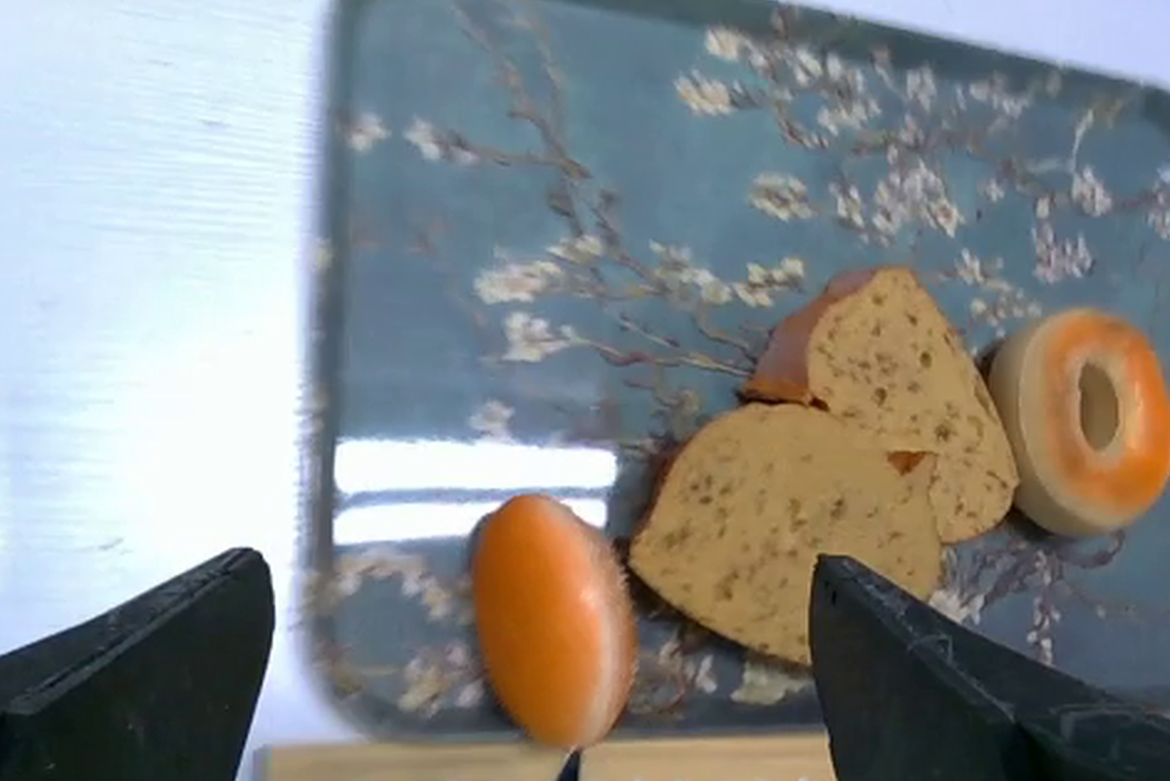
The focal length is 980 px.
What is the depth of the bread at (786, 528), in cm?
36.7
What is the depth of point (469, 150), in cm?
37.6
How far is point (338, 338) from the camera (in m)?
0.349
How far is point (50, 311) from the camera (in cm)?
32.2
